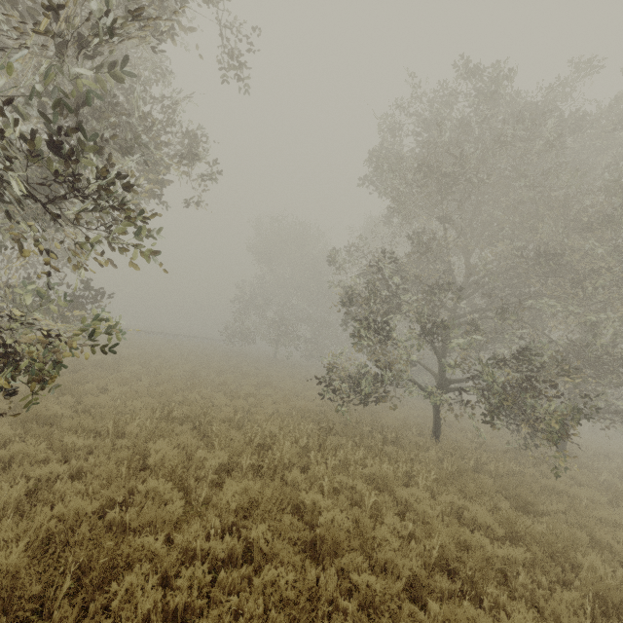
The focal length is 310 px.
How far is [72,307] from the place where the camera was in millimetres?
12094

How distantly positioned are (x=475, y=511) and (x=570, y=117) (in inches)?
575

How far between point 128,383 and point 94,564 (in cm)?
1018

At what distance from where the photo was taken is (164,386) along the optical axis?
1255cm

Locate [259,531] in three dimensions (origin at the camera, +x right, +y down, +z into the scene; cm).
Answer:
(-78, 328, 465)

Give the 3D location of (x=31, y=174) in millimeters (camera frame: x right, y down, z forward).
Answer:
(-5836, -2852, 6496)

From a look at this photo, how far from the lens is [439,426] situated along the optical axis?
12.9 meters

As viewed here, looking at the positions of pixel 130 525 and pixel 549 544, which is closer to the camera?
pixel 130 525

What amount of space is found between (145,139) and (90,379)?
1054 centimetres

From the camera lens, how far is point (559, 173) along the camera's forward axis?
32.6 feet

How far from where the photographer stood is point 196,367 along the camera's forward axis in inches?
790

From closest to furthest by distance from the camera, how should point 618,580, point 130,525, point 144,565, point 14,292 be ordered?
point 144,565, point 130,525, point 618,580, point 14,292

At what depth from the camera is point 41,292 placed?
5367mm

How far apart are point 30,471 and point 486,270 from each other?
14.0m

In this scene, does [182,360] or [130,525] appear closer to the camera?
[130,525]

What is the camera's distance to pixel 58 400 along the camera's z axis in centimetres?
905

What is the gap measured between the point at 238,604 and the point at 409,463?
21.5 feet

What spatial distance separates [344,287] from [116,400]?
432 inches

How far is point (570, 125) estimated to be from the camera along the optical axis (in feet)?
35.0

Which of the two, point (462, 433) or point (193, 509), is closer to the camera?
point (193, 509)

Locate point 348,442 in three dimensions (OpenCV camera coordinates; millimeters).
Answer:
(1161, 4055, 9648)

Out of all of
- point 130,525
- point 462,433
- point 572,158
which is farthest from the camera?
point 462,433

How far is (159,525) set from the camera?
4461 mm
